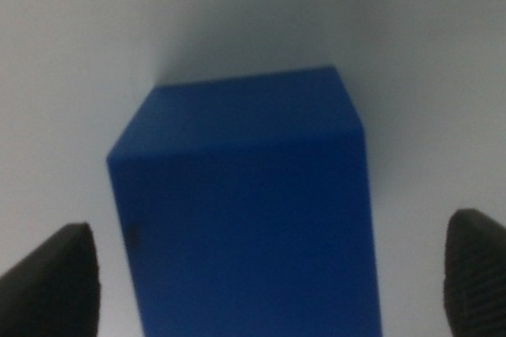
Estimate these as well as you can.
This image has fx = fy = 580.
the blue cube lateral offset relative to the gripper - 0.6 cm left.
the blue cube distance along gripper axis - 0.6 cm.
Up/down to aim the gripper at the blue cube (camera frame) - Up.
